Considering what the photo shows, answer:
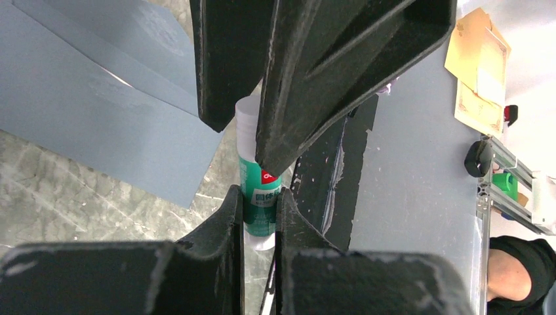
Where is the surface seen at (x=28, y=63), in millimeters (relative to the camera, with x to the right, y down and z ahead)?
(-206, -79, 232)

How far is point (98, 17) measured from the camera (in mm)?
263

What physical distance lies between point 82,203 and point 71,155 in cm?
4.2

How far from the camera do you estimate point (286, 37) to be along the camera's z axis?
0.242 feet

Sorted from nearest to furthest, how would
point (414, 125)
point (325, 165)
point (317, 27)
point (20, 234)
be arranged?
point (317, 27) → point (20, 234) → point (325, 165) → point (414, 125)

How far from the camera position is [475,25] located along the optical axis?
0.675 meters

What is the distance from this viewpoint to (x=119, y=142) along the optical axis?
0.262 meters

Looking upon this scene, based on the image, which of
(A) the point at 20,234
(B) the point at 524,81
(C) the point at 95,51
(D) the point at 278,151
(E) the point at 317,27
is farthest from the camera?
(B) the point at 524,81

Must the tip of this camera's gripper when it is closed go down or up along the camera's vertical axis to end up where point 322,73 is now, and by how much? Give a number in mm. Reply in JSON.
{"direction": "up", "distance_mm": 44}

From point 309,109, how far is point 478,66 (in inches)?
30.32

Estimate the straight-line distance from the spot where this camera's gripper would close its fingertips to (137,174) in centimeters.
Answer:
17.4

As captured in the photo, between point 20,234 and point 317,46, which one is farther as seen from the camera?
point 20,234

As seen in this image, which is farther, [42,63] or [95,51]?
[95,51]

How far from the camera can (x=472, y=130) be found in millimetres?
657

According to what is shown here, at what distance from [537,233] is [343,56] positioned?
1.080 meters

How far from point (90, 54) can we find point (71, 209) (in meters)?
0.139

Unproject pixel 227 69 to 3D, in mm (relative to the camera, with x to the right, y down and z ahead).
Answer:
(-20, -35, 112)

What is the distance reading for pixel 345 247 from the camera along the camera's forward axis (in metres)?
0.399

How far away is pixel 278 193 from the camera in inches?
5.05

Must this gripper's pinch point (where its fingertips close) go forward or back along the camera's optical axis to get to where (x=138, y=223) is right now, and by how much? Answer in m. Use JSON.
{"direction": "forward", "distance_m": 0.116}

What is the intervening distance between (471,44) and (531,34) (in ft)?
1.372

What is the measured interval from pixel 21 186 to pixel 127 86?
4.71 inches

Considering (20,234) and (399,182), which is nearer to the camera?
(20,234)

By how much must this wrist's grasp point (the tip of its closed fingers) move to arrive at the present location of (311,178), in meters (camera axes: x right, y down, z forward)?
(0.052, 0.009, 0.233)

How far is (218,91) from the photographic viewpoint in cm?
11.4

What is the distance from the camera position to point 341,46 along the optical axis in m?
0.086

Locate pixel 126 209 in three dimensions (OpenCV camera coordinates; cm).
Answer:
(-14.0, 4.7, 26.1)
